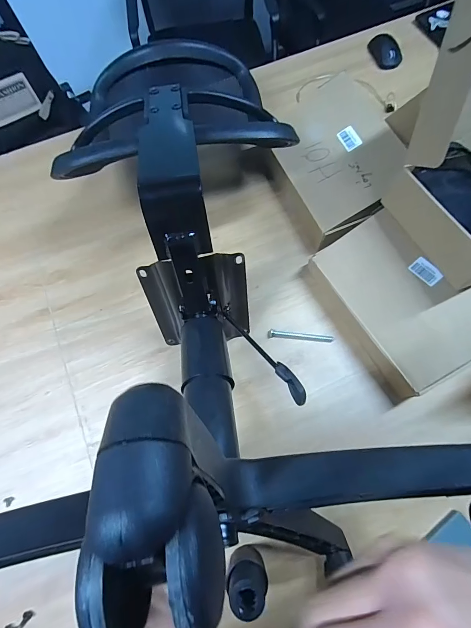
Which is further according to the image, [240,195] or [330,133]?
[240,195]

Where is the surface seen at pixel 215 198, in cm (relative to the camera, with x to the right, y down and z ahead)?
(-4.7, -26.9, 75.0)

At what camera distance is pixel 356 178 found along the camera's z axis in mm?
624

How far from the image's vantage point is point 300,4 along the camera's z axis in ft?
4.431

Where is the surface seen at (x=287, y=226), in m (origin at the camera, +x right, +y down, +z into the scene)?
(0.115, -0.196, 0.719)

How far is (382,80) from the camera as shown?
2.791ft

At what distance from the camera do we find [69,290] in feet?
2.195

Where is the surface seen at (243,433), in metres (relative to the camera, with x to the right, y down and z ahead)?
(0.015, 0.220, 0.595)

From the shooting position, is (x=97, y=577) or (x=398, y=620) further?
(x=398, y=620)

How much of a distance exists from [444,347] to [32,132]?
1158 millimetres

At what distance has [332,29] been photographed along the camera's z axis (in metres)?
1.679

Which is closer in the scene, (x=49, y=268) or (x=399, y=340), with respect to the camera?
(x=399, y=340)

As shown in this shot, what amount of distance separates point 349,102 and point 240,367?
1.922 feet

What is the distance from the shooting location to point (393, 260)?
1.895 feet

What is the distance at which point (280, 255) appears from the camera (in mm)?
697

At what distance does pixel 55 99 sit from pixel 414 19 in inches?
41.49

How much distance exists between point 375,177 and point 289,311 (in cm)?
29.6

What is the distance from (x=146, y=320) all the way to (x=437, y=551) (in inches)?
22.86

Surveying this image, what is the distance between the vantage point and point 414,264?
0.562 meters

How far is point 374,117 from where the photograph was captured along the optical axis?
2.104 feet

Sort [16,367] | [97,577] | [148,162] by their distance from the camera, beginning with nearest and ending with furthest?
1. [97,577]
2. [148,162]
3. [16,367]

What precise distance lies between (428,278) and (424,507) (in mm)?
371

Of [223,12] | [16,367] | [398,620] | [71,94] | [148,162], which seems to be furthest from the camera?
[223,12]
